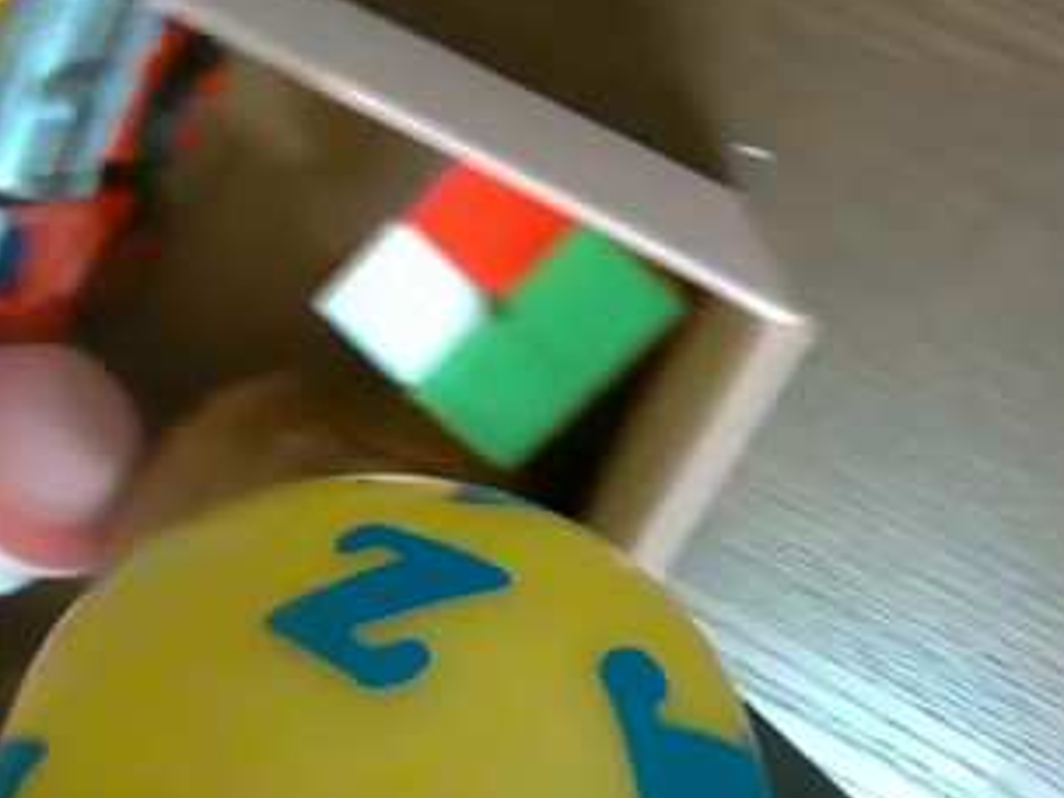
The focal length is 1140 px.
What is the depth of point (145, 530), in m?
0.23
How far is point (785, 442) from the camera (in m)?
0.27
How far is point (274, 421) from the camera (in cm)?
23.3
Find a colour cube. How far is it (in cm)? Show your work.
Position in the image: (491, 302)
Edge pixels: (412, 214), (593, 395)
Apparent size = sqrt((593 - 412)^2 + (395 - 214)^2) = 256 px
True size ≈ 4.9 cm
Distance = focal length * true size / apparent size = 1140 * 4.9 / 256 = 21.8 cm
